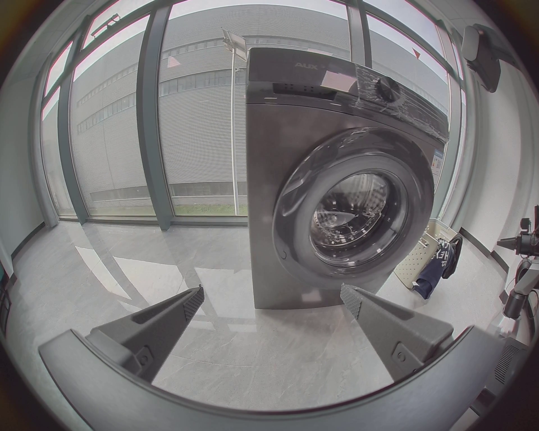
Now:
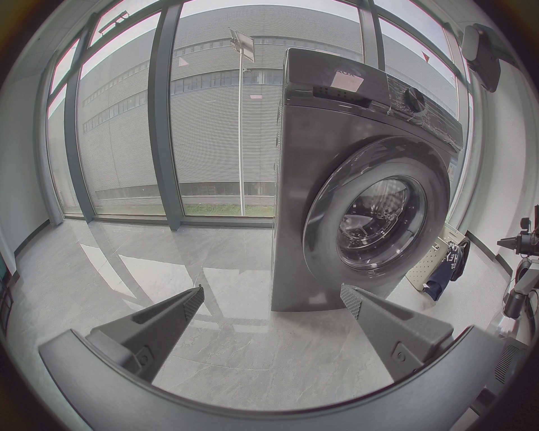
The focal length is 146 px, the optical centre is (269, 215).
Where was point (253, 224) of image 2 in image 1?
[242, 223]
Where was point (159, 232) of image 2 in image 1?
[150, 232]
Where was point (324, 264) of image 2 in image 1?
[300, 260]
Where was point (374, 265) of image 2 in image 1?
[354, 263]
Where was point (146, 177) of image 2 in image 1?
[140, 178]
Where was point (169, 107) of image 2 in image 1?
[158, 109]
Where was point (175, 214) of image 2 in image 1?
[165, 214]
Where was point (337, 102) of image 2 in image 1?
[302, 97]
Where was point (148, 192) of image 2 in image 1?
[143, 192]
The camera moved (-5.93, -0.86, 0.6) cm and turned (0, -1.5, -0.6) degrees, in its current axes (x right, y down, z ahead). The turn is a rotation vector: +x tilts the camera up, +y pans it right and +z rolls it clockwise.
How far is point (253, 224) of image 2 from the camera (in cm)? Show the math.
Match in image 1: (242, 223)
Lens distortion: small
Corrected for the turn = (242, 223) rotated by (0, 1.5, 0.6) degrees = (246, 223)
Parallax in x = 246 - 253 = -7 px, too small to triangulate
Estimated depth ≈ 115.9 cm
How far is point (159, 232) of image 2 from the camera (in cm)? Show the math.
Match in image 1: (150, 232)
Lens distortion: too large to triangulate
Estimated depth ≈ 105.0 cm
